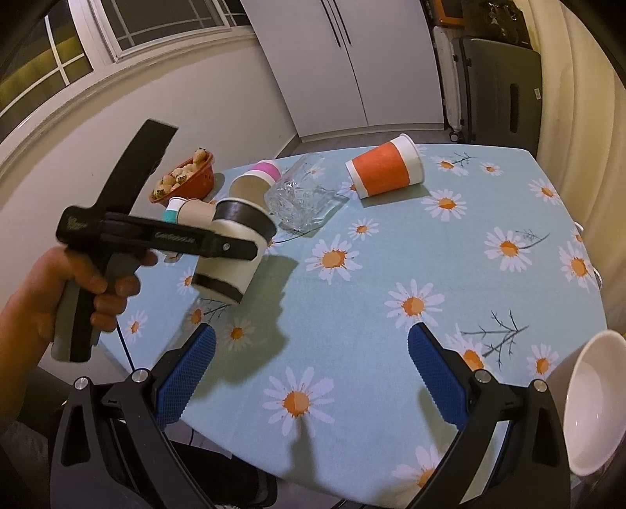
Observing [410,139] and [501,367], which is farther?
[410,139]

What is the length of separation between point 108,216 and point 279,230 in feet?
0.774

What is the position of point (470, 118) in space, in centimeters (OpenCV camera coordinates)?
(73.7, -65.4, 77.5)

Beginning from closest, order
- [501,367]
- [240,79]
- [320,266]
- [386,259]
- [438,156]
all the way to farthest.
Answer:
[501,367] < [386,259] < [320,266] < [438,156] < [240,79]

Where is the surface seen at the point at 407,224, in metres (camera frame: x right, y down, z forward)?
(0.115, -0.042, 0.264)

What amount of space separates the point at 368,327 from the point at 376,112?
1501 millimetres

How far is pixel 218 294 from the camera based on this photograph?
0.677 ft

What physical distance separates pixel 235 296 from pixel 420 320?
0.556 feet

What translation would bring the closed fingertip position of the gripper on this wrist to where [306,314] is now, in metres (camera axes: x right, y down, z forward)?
(-0.005, 0.017, 0.105)

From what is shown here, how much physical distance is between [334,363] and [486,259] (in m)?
0.184

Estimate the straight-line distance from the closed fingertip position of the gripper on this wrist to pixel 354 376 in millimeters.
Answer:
85

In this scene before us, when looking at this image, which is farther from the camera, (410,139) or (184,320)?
(184,320)

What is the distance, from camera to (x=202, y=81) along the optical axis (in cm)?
79.8

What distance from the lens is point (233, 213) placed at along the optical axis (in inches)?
8.52

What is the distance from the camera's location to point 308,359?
0.665 ft

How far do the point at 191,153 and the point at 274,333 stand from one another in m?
0.925

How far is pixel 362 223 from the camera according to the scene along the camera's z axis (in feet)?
0.948

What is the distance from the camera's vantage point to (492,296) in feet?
0.572

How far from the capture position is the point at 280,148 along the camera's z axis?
144.0 centimetres

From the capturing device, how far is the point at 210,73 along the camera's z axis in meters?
0.823

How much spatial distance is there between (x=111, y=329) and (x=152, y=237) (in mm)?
106

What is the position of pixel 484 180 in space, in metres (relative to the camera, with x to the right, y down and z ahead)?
(0.253, -0.116, 0.266)

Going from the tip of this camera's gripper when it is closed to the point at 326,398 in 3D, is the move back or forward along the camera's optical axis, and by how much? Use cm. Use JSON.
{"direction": "forward", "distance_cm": 4.5}

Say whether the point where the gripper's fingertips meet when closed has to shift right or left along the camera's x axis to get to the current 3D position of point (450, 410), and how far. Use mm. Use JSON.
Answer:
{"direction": "right", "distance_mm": 49}

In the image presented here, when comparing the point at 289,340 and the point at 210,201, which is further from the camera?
the point at 210,201

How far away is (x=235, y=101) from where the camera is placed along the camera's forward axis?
1.016 m

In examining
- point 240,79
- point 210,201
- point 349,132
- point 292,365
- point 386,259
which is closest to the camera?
point 292,365
